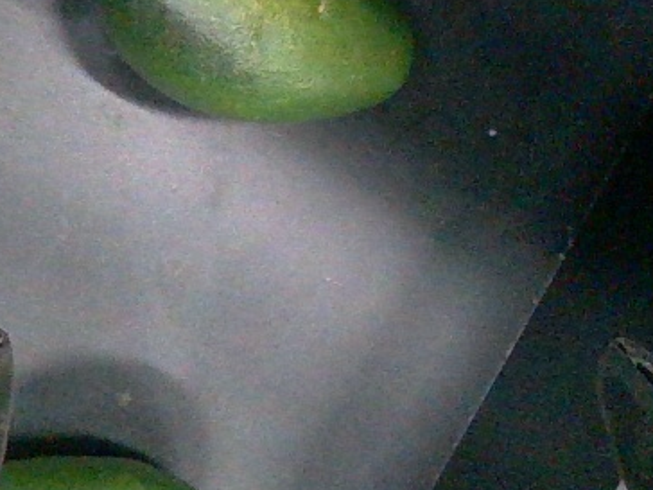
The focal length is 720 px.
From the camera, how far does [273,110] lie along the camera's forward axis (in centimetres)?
20.0

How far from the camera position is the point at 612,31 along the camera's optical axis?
305 millimetres

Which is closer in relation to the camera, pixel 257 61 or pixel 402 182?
pixel 257 61

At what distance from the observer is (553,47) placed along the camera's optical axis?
292mm

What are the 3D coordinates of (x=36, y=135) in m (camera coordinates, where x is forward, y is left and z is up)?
(0.208, 0.088, 0.033)

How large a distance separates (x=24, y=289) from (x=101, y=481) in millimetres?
63

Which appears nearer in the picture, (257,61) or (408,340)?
(257,61)

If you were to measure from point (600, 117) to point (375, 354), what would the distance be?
0.14m

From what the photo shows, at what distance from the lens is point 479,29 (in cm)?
27.4

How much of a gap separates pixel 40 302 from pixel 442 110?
0.16 m

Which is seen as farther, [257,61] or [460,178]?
[460,178]

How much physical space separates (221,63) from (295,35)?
0.02 m

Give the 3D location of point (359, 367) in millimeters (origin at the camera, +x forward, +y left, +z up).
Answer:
(284, -12, -47)

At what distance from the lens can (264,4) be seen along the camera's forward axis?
0.591 feet

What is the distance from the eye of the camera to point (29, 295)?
0.714 feet

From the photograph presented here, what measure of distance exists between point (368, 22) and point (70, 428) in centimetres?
16.1

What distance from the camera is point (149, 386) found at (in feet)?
0.80

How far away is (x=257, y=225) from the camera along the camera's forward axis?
24.9 cm

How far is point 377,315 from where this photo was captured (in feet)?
0.93

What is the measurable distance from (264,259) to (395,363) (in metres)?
0.07

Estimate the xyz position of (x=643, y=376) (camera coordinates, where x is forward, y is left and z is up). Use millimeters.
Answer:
(97, -40, -17)
